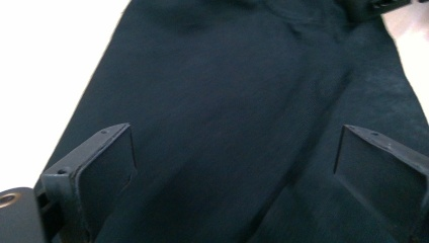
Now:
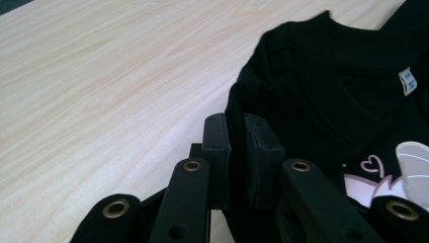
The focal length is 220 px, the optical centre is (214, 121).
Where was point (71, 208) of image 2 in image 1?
out of view
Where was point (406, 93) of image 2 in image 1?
out of view
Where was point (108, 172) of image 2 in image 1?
out of view
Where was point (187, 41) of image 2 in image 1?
out of view
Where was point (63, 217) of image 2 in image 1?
out of view
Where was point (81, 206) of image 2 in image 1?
out of view
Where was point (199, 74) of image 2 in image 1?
out of view
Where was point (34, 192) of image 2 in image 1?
out of view
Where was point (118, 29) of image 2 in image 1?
out of view
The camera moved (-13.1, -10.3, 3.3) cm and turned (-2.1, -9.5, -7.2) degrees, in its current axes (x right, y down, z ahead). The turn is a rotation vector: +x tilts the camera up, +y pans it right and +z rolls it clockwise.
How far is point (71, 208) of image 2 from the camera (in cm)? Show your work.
In image 1: out of view, so can't triangulate
Depth by eye ≈ 14.6 cm
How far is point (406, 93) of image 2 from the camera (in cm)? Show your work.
In image 1: out of view, so can't triangulate
Depth by eye ≈ 16.2 cm
